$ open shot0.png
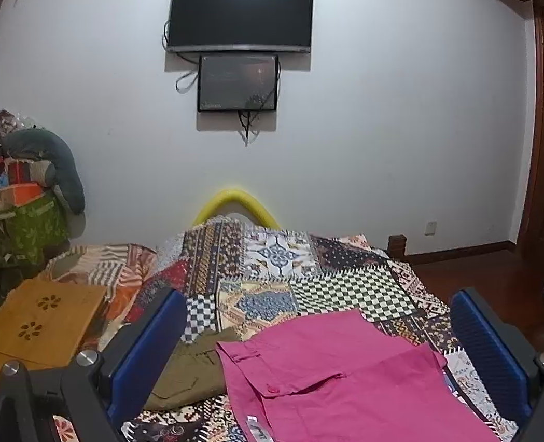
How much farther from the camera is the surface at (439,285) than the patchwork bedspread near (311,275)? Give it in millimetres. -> ~894 mm
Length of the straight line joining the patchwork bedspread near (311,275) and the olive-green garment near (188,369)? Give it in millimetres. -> ~425 mm
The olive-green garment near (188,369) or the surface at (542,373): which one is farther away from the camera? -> the olive-green garment near (188,369)
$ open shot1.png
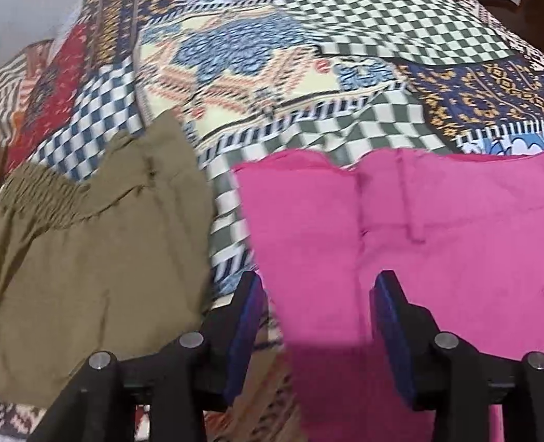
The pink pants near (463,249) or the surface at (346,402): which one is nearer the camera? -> the surface at (346,402)
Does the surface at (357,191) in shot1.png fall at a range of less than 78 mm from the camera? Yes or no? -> no
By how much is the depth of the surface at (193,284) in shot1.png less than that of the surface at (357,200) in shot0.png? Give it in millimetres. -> 1645 mm
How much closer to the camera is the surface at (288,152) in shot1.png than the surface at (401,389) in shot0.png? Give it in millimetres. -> 228 mm
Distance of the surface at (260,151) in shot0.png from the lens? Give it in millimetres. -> ~1638 mm
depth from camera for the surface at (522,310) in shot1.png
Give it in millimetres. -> ~116 mm
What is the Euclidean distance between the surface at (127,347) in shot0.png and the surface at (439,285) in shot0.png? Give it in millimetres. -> ~1966 mm
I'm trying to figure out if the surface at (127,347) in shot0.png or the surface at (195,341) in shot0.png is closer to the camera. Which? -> the surface at (127,347) in shot0.png
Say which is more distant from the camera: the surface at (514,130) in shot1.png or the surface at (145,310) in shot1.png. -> the surface at (514,130) in shot1.png
